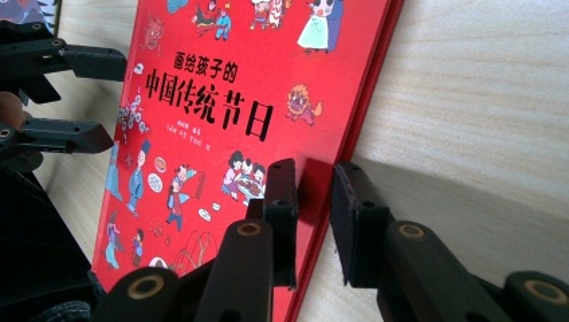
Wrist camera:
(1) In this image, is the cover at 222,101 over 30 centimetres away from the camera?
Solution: No
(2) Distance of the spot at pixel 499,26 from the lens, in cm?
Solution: 8.3 centimetres
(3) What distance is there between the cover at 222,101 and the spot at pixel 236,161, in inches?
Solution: 1.2 inches
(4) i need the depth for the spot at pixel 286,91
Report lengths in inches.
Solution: 4.0 inches
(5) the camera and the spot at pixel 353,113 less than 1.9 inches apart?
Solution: No
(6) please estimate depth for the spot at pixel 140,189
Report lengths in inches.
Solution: 7.3 inches
